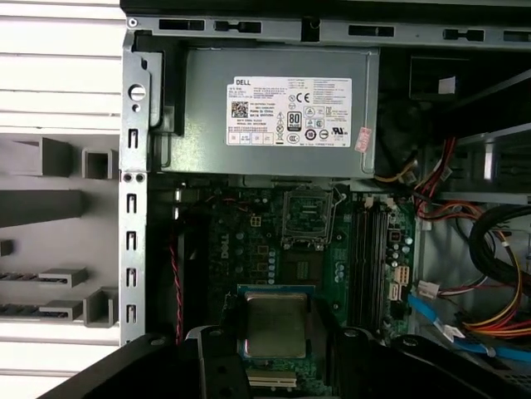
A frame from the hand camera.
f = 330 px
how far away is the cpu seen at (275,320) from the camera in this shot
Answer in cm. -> Approx. 16.0 cm
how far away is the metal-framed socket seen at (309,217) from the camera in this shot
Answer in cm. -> Approx. 34.9 cm
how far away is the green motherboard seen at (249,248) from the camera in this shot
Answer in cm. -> Approx. 35.1 cm
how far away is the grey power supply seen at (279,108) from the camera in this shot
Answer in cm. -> Approx. 20.5 cm
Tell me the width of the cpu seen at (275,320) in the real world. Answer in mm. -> Approx. 28 mm
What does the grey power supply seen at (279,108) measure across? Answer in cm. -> Approx. 7.8 cm
